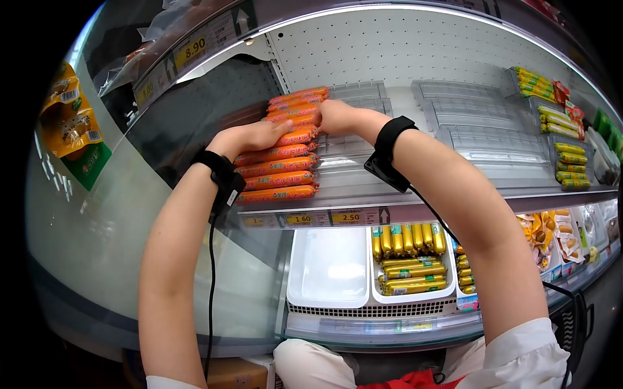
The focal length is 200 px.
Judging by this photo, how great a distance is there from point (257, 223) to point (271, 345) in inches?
12.57

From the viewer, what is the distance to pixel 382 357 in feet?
2.06

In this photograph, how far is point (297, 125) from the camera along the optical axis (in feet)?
1.31

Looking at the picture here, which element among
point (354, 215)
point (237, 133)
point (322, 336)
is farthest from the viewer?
point (322, 336)

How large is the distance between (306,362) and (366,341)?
0.583 feet

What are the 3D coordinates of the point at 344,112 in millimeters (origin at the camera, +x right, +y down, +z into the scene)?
(20, -133, 255)

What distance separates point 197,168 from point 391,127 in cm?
22.7

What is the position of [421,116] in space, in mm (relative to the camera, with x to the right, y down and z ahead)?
(230, -230, 425)

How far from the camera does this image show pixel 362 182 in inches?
12.70

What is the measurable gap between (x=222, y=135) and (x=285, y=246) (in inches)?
17.51

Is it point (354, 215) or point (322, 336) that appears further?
point (322, 336)

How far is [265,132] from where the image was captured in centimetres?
28.4

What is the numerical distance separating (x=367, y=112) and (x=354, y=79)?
41.7 centimetres

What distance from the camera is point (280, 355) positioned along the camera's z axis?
345 millimetres

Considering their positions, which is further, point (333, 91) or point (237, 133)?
point (333, 91)

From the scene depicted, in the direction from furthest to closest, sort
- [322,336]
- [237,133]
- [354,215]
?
[322,336] → [354,215] → [237,133]

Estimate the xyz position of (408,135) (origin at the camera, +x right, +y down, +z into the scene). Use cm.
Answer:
(8.5, -7.9, 19.5)

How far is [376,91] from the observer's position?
1.464ft

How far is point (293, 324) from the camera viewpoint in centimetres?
50.7

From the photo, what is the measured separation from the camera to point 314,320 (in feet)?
1.64

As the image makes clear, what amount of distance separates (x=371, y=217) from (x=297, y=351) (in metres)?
0.33

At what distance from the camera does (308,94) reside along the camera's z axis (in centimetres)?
44.0
